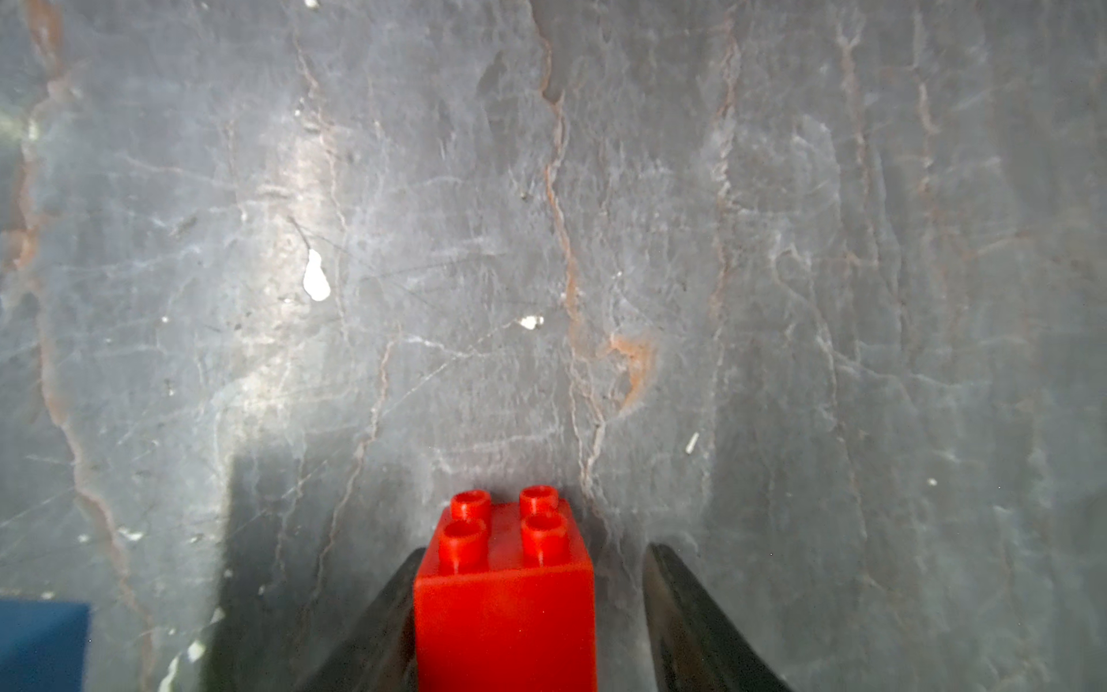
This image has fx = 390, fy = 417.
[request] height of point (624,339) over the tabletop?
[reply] About 0.0 cm
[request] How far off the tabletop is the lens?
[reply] About 10.0 cm
